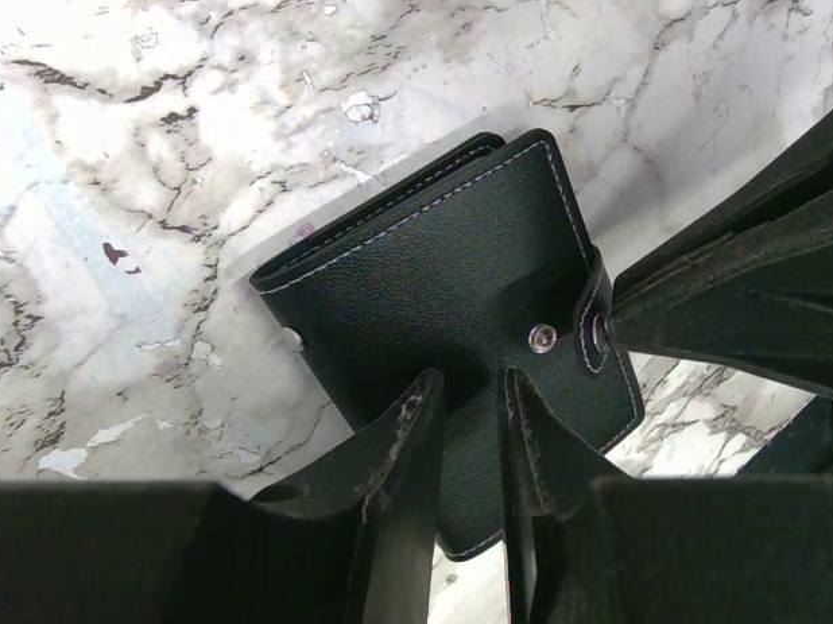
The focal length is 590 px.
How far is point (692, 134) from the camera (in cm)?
19.8
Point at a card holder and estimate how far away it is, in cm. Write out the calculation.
Position in the image: (448, 281)
Edges: (350, 422), (597, 253)
Size in pixels = sqrt((597 - 350)**2 + (422 - 253)**2) = 299 px
Physical size ~ 8.1 cm
Depth = focal length * physical size / size in pixels = 590 * 8.1 / 299 = 16.0 cm
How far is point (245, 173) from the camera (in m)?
0.13
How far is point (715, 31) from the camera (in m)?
0.19
